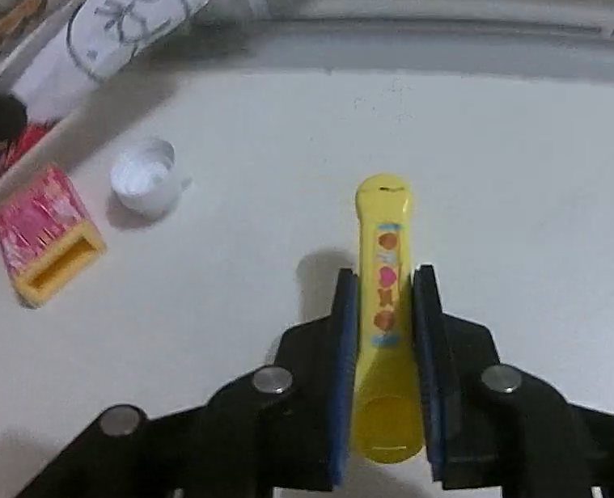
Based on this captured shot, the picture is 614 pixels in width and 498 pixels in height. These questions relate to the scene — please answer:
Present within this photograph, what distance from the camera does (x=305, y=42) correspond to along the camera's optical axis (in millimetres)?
242

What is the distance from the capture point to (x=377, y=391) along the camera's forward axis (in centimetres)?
10.8

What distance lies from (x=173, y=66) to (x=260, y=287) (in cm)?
14.6

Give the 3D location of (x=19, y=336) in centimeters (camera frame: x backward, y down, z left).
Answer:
(-18.0, 4.0, 11.9)

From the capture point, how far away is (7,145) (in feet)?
0.579

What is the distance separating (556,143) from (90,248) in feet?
0.636

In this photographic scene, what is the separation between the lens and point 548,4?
22.2cm

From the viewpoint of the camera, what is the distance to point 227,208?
194 mm

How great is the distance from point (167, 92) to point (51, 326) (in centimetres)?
13.0

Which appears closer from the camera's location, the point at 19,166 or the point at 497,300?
the point at 497,300

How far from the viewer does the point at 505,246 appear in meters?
0.163

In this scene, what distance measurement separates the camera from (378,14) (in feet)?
0.804

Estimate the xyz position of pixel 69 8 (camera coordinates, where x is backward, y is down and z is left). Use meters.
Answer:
(-0.173, -0.093, 0.103)

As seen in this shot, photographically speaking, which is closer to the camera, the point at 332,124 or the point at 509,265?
the point at 509,265

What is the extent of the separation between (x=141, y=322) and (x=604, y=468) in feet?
0.505

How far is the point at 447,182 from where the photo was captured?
18.1 centimetres

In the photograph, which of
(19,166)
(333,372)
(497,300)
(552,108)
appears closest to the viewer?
(333,372)

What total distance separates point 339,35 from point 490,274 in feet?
0.496

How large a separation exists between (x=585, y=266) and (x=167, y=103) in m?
0.201

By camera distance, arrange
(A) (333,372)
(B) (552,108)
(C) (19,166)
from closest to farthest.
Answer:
(A) (333,372) < (B) (552,108) < (C) (19,166)

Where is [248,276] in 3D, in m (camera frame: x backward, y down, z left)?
(-0.177, 0.010, 0.021)

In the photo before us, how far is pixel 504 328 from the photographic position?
0.489 ft
